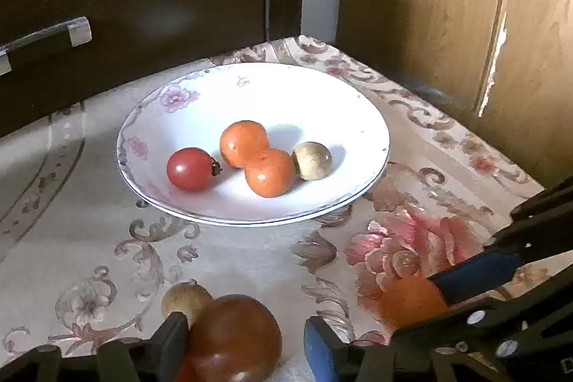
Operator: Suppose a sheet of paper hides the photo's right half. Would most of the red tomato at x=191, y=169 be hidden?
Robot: no
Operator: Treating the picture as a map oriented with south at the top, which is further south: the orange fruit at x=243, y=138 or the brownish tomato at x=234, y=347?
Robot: the orange fruit
